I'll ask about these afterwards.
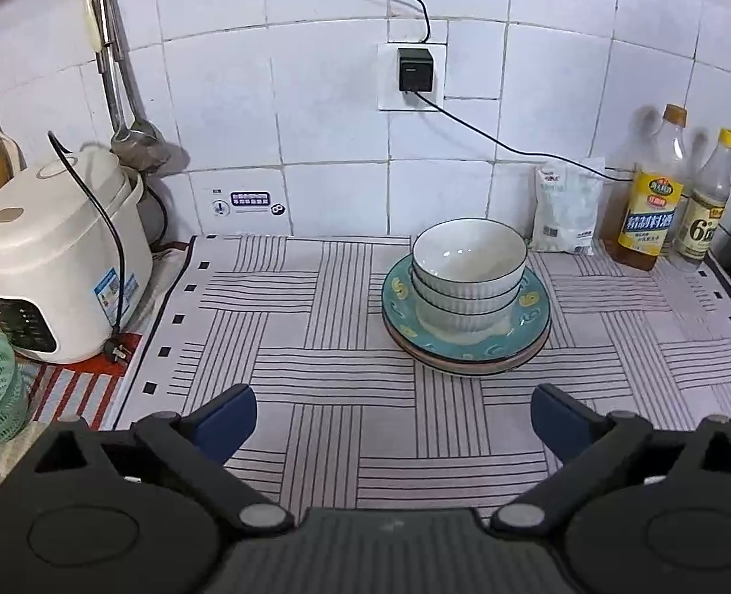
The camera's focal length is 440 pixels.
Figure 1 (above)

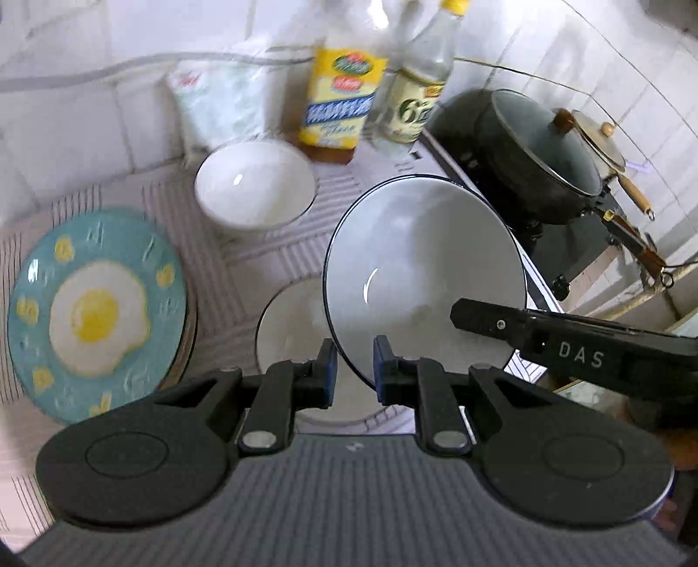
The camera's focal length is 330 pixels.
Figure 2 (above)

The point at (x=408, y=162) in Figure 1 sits 60.8 cm from the camera.
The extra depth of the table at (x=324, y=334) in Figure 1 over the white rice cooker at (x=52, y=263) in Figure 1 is 14.2 cm.
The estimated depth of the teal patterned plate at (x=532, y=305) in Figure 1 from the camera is 51.1 cm.
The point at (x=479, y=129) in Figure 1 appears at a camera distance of 56.7 cm.
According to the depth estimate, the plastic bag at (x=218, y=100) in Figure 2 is 28.2 cm from the camera.
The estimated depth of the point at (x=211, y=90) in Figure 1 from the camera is 53.5 cm.
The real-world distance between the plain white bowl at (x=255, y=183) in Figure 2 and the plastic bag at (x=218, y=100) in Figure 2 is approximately 10.2 cm.
